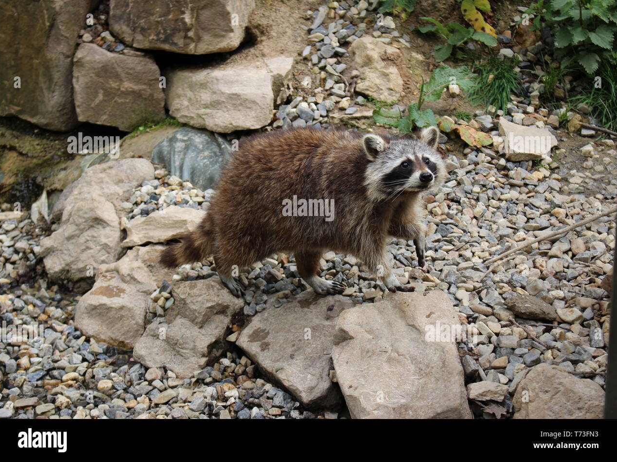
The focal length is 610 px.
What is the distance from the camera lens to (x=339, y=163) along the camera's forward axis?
5020mm

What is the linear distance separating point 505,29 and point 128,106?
189 inches

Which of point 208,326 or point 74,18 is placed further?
point 74,18

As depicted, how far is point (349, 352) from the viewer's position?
4.37 metres

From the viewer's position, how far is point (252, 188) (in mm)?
5191

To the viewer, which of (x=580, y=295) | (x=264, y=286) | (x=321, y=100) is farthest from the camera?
(x=321, y=100)

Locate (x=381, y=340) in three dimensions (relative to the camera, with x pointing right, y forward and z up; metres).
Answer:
(0.53, 4.40, -0.80)

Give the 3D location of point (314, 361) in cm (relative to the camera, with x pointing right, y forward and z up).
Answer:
(5, 471, -102)

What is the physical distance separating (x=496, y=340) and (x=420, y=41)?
14.5ft

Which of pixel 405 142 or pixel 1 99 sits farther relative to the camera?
pixel 1 99

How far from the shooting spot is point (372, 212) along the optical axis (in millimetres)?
4938

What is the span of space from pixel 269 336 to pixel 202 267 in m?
1.41

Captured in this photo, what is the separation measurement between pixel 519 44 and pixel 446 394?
17.1ft

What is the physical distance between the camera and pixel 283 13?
7926 millimetres

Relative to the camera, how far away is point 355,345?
4.39 meters

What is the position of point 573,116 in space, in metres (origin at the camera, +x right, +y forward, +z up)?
(3.03, 6.90, 1.31)

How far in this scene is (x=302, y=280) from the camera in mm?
5883

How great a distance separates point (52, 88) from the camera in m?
7.57

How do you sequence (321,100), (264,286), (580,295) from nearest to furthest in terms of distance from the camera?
1. (580,295)
2. (264,286)
3. (321,100)

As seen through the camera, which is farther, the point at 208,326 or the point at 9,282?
the point at 9,282

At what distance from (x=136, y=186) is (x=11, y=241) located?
5.32ft

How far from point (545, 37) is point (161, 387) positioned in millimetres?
6073
